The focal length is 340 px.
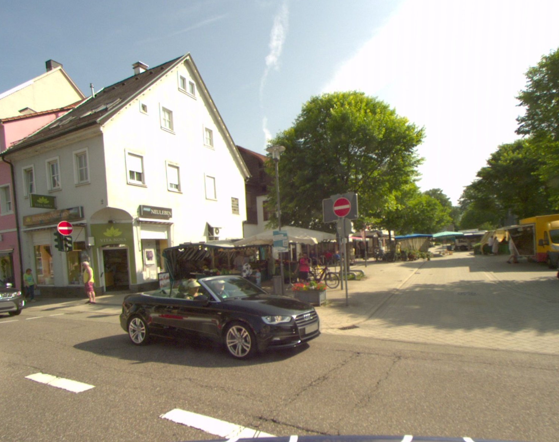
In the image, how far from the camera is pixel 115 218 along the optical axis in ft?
53.2

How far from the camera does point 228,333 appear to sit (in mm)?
5543

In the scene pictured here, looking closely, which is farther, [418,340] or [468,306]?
[468,306]

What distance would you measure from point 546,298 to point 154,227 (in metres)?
16.9

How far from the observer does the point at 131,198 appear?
16.6 metres

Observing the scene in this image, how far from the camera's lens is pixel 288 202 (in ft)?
56.0

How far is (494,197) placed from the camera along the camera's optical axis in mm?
27162

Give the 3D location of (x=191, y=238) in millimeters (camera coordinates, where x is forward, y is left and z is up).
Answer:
(20131, 5075, -1106)

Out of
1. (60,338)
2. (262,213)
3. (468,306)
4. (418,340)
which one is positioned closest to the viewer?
(418,340)

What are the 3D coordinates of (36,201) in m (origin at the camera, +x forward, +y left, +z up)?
(16.56, 11.22, 0.80)

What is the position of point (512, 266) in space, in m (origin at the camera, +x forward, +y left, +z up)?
(20.45, -14.82, -2.89)

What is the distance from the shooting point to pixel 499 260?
85.1ft

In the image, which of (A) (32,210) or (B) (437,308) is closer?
(B) (437,308)

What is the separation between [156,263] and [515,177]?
26.4 m

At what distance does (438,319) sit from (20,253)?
2100cm

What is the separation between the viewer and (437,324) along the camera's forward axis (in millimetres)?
8011

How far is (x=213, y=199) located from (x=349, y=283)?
1049 centimetres

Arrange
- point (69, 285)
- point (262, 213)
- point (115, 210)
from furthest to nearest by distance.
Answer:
point (262, 213), point (69, 285), point (115, 210)

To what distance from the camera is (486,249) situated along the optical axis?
3095 centimetres

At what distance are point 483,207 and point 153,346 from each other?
30863 mm

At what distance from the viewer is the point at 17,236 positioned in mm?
18968

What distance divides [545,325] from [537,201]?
23411 mm

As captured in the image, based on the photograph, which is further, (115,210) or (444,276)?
(444,276)
